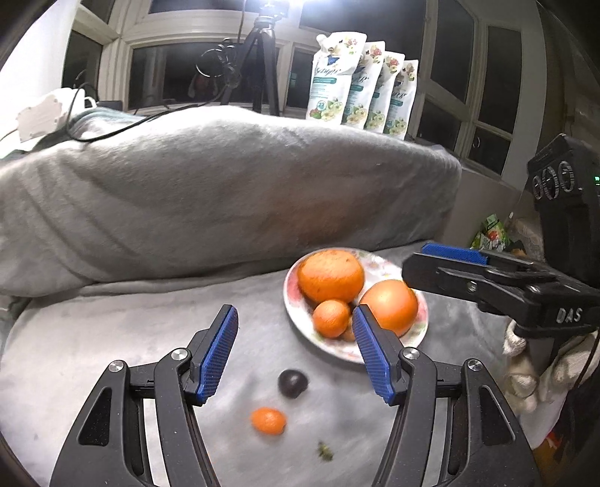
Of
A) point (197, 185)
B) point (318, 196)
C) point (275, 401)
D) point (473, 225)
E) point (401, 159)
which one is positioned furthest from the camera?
point (473, 225)

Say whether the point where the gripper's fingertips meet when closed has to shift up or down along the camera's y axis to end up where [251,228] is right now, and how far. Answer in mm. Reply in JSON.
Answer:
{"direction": "up", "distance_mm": 57}

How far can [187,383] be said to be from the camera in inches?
2.50

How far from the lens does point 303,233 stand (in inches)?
11.42

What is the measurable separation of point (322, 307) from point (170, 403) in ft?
0.575

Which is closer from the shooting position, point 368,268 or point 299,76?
point 368,268

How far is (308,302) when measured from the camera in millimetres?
263

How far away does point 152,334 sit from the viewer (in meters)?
0.199

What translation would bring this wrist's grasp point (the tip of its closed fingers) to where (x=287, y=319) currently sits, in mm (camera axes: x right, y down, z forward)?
(-9, 45, 120)

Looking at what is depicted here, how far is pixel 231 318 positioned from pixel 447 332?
0.289m

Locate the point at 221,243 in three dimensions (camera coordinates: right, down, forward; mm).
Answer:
(-83, -6, 249)

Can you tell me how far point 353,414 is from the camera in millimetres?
166

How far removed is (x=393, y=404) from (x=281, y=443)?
14.0 centimetres

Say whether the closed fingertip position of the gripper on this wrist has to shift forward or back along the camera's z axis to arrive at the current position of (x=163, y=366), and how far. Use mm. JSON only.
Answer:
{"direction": "back", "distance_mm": 65}

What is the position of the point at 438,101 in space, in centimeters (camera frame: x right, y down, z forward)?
(96.4, -99.9, 109.8)

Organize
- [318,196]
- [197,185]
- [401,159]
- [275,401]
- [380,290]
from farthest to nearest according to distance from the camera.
[401,159], [318,196], [380,290], [197,185], [275,401]

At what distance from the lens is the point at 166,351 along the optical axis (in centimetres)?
18.8

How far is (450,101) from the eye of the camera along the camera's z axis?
3.681ft

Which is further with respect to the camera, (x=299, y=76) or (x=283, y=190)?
(x=299, y=76)

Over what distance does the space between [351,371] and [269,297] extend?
0.130m

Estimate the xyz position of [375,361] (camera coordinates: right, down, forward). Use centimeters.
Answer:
(3.2, 4.5, 8.0)

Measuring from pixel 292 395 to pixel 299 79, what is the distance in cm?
108.7

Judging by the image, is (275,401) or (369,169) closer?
(275,401)

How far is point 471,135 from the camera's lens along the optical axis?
1.336 metres

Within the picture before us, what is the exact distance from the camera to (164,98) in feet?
2.276

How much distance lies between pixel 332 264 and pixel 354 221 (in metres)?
0.120

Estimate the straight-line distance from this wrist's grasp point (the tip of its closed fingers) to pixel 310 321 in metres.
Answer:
0.111
